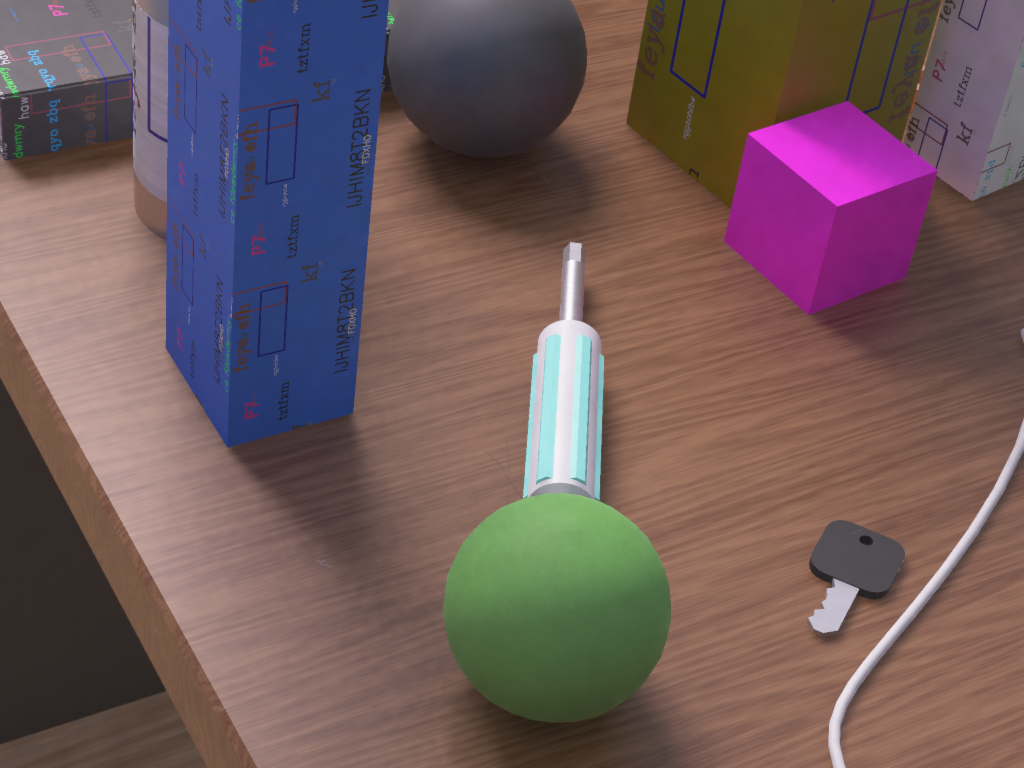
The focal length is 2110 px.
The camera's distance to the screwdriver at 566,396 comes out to 0.60 m.
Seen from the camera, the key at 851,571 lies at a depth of 0.58 m.
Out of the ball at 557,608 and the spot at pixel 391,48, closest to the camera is the ball at 557,608.
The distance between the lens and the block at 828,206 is 0.65 m.
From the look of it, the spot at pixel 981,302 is 0.69 m from the camera.
